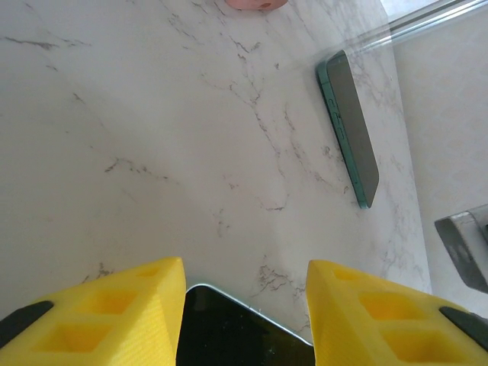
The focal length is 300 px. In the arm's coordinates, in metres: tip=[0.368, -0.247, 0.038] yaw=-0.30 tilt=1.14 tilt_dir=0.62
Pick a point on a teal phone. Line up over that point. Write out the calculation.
Teal phone: pixel (334, 75)
Spot straight below the gripper: (201, 273)
Gap right in the picture: about 0.139 m
Gap up in the picture: about 0.162 m
Picture right, in the arm's axes = (cos(yaw), sin(yaw)) = (cos(-0.30), sin(-0.30)) = (0.955, -0.296)
Picture up, in the arm's axes = (-sin(yaw), cos(yaw)) = (0.296, 0.955)
Move = gap right * picture right + gap up * picture up = 0.139 * (0.955, -0.296) + 0.162 * (0.296, 0.955) = (0.181, 0.114) m
Goal = tip + move = (0.368, -0.247) + (0.181, 0.114) = (0.549, -0.133) m
Length of the move = sqrt(0.181^2 + 0.114^2) = 0.214 m
Lined up before moving (within 0.02 m)? 0.214 >= 0.02, so no
